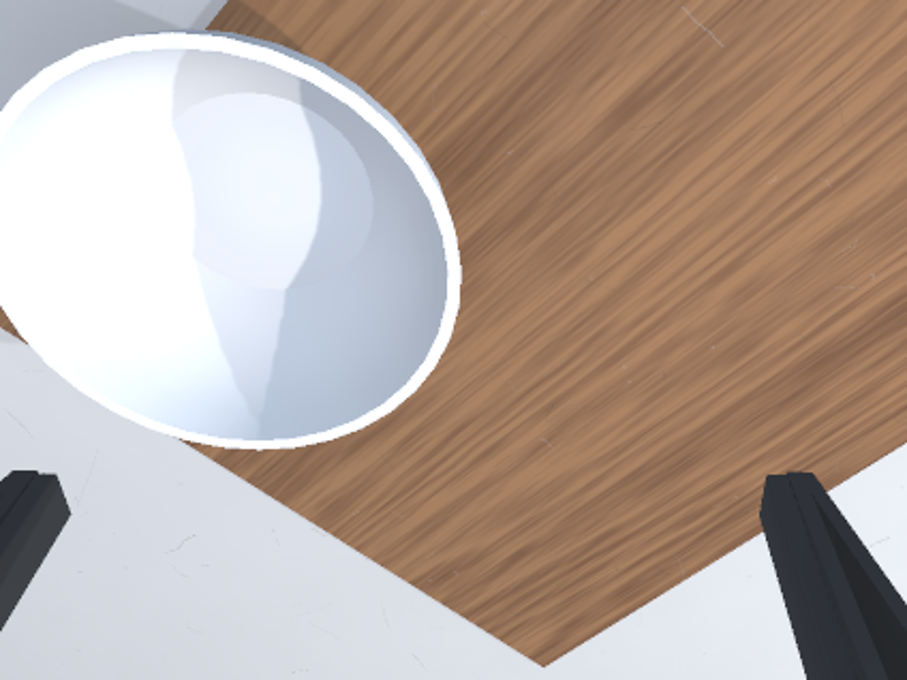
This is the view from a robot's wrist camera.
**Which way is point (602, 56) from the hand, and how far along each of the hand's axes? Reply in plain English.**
For the tool tip to get to point (602, 56), move it 2.9 centimetres to the right, 0.3 centimetres up and 14.5 centimetres forward.

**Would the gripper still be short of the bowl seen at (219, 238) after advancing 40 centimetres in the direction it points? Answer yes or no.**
No.

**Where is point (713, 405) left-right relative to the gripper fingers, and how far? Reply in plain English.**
The lateral move that lines the hand up with point (713, 405) is 6.8 centimetres to the right.

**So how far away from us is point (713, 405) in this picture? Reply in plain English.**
The depth of point (713, 405) is 27.4 centimetres.

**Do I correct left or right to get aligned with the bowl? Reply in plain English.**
The lateral correction needed for the bowl is to the left.

